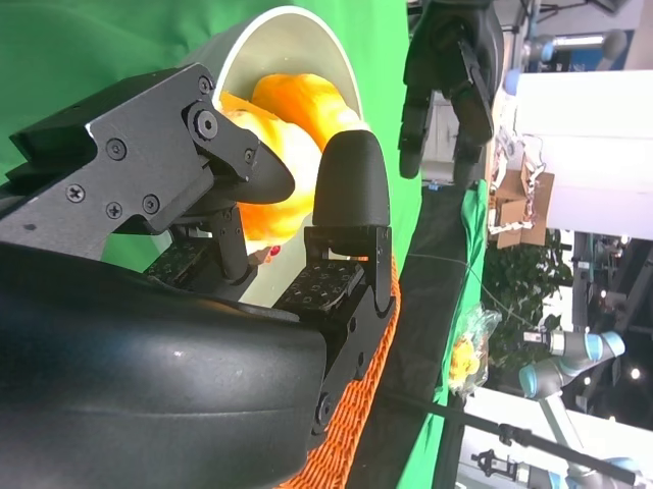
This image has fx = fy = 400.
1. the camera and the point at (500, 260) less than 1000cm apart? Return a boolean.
True
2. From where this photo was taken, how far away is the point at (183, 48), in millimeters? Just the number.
271
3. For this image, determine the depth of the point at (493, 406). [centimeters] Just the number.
182.2
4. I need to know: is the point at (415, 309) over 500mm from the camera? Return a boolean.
True
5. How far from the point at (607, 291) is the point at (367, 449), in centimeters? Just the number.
472.9
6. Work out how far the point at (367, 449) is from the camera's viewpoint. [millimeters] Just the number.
849
